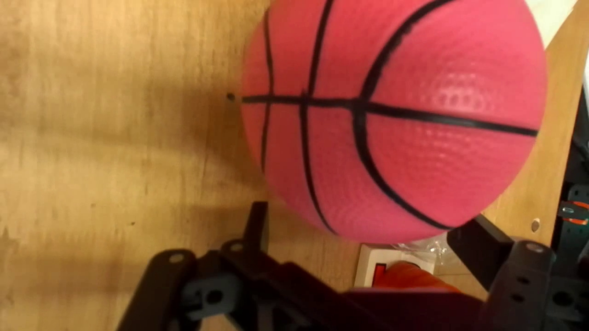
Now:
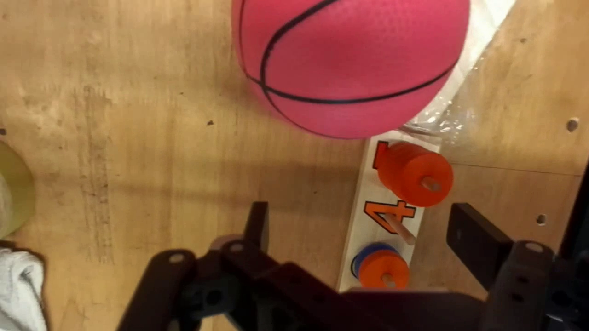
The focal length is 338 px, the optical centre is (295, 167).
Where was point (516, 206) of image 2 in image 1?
hidden
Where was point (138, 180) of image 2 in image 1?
out of view
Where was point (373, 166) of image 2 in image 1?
hidden
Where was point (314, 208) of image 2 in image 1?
out of view
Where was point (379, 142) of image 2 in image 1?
[377, 265]
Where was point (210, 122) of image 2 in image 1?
hidden
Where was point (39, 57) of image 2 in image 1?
out of view
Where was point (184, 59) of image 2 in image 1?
[136, 179]
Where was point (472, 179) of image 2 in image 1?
[459, 288]
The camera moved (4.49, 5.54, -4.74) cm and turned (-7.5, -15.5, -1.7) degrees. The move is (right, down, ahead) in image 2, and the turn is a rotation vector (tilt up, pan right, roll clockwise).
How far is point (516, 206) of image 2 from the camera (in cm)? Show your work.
Match in image 1: hidden, so can't triangulate
Estimated depth: about 28.1 cm
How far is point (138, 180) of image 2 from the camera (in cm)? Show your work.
Match in image 1: out of view, so can't triangulate
Estimated depth: about 25.2 cm
